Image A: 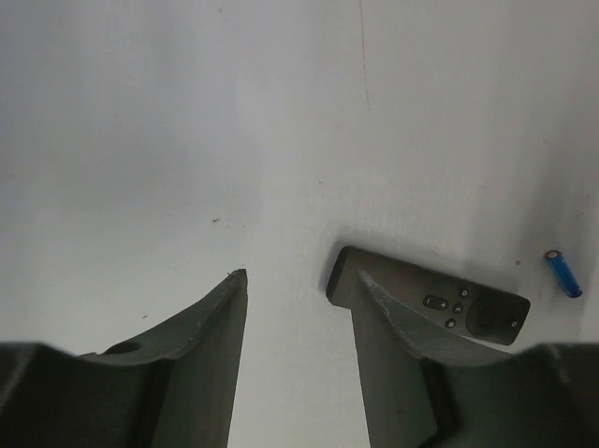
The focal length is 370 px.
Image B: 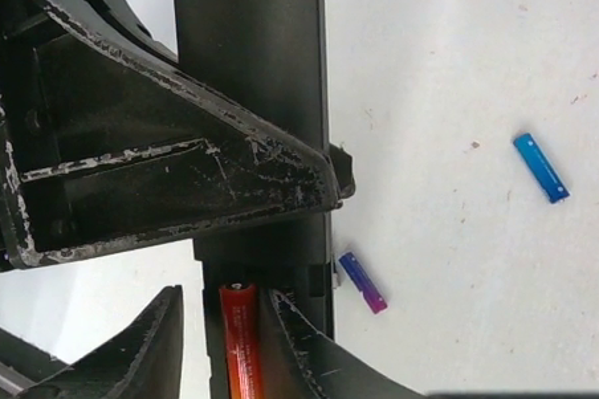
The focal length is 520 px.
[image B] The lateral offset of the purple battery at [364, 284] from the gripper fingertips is 9.2 cm to the right.
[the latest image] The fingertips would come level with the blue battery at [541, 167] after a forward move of 13.6 cm.
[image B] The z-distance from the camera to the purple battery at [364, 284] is 33.7 cm.
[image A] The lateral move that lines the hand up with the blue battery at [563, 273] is 19.4 cm to the right.
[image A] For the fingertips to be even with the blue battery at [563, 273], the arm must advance 6.1 cm.
